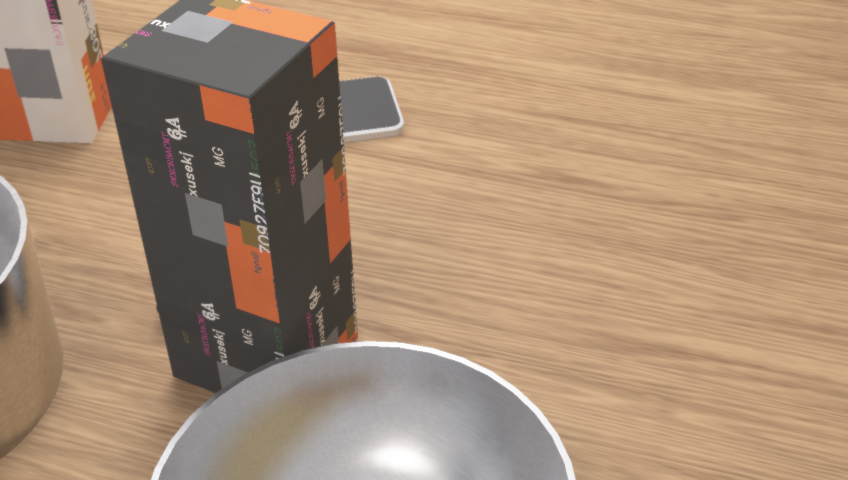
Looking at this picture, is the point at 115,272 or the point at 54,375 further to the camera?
the point at 115,272

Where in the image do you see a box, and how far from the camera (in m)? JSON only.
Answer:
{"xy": [237, 182], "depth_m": 0.495}

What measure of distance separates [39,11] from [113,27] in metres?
0.193

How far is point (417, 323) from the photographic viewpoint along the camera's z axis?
0.645 meters

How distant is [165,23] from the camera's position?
0.508 meters

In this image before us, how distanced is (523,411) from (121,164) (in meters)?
0.374

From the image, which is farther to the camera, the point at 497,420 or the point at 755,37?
the point at 755,37

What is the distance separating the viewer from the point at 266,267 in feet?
1.708

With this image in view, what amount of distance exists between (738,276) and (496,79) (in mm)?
260

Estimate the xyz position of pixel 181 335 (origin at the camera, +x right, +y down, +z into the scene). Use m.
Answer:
(-0.126, 0.050, 0.586)

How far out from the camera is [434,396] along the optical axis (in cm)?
55.5

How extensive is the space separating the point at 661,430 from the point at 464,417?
10.8cm

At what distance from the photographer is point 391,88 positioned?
0.823m

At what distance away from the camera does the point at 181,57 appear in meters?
0.485

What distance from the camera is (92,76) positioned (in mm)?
782

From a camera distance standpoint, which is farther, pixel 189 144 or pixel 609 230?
pixel 609 230

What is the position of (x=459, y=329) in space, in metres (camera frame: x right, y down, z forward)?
(0.020, 0.051, 0.640)

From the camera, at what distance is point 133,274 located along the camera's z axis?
68.1cm
